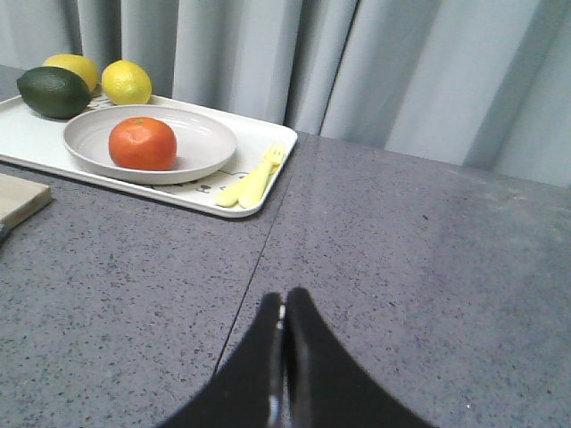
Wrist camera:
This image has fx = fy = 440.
Prompt: The surface at [179, 275] is less than 20 cm from camera, true? Reply YES or NO.
Response: NO

Prompt: How far does the camera sit from the surface at [509, 14], in cm? Round it.
Response: 58 cm

Prompt: Which of these is closer to the viewer: the surface at [78, 366] or the surface at [138, 69]?
Response: The surface at [78, 366]

Prompt: From the surface at [410, 283], how far is the surface at [352, 174], in cm? Round it.
Response: 22 cm

Prompt: What distance separates the surface at [352, 174] from the camera, in cm? Round it.
Response: 59 cm

Prompt: Depth to the surface at [410, 283], please. I need it in cm. Round it.
Response: 41 cm

Prompt: Quick check: how far is the surface at [138, 69] from the surface at [179, 275], in cm? Round it.
Response: 38 cm

